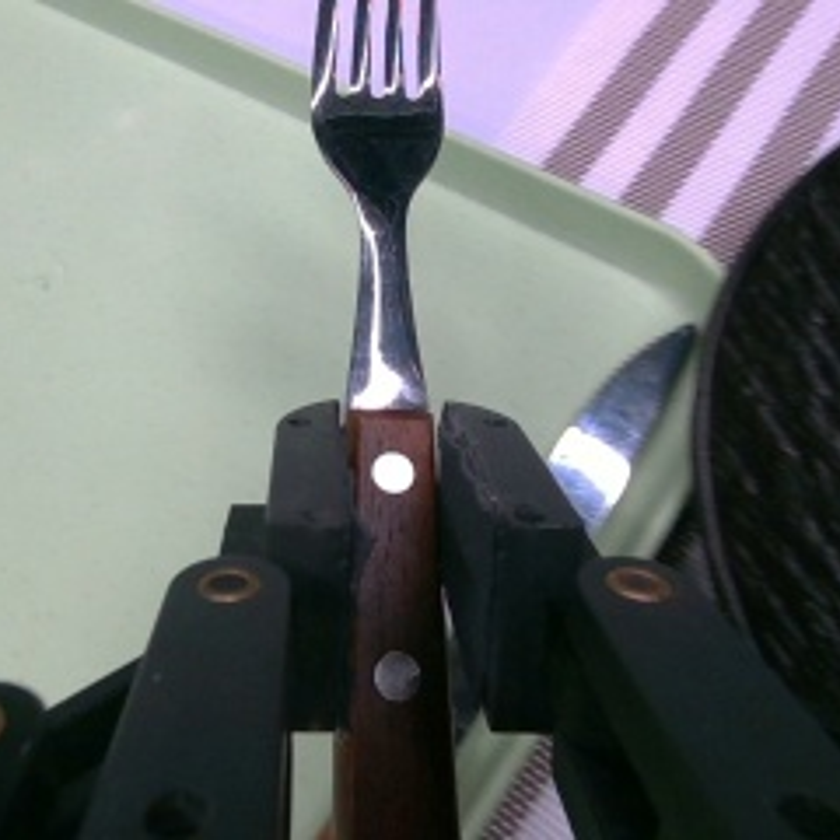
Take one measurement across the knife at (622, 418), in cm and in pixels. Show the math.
True size ~ 1.4 cm
Edges: (588, 401), (648, 431)
Size in the image = sqrt((648 - 588)**2 + (431 - 401)**2) = 67 px
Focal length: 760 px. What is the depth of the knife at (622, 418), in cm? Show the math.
Distance from the camera = focal length * true size / size in the image = 760 * 1.4 / 67 = 15.9 cm
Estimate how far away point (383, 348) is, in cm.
9.8
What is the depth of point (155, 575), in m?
0.173
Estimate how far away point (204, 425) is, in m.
0.187
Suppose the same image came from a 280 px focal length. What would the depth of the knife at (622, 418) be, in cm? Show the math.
Distance from the camera = focal length * true size / size in the image = 280 * 1.4 / 67 = 5.9 cm
